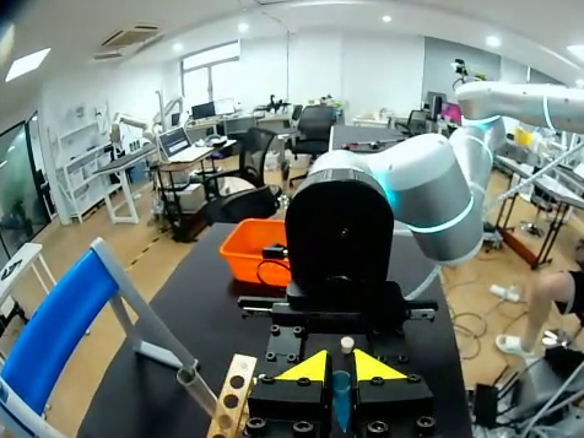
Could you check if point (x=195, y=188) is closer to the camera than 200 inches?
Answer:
Yes
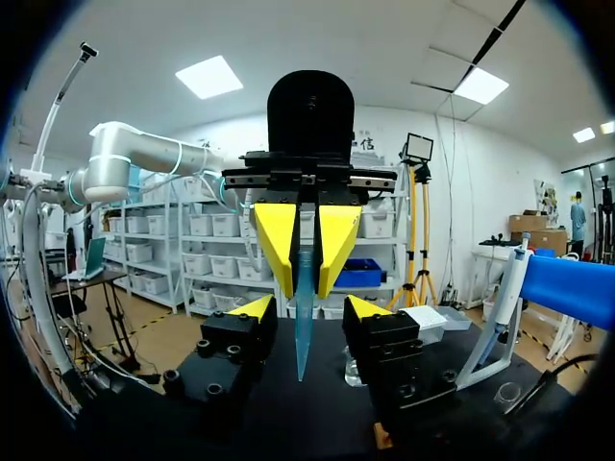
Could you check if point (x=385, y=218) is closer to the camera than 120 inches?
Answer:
Yes
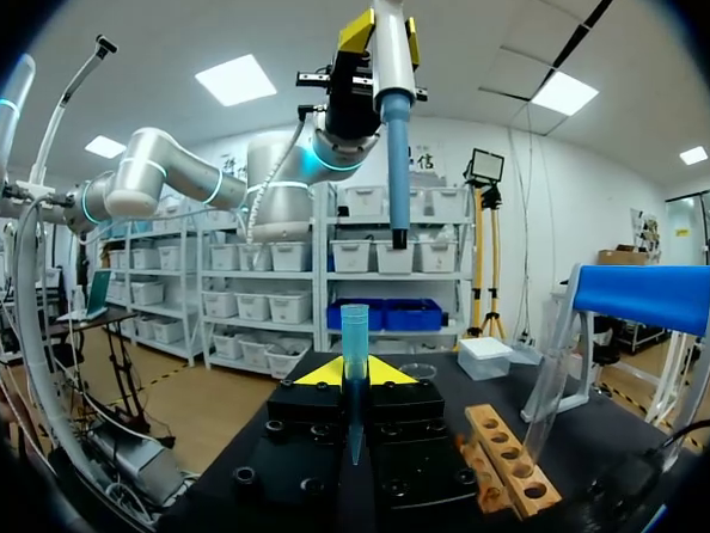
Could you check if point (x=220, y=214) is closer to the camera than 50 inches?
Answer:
No
